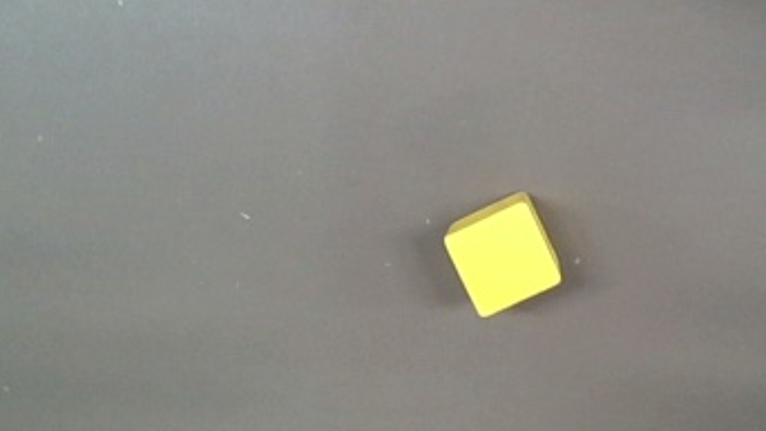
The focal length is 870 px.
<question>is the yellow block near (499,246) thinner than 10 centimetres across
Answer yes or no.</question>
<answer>yes</answer>
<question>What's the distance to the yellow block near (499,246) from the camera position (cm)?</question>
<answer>It's 46.8 centimetres away.</answer>
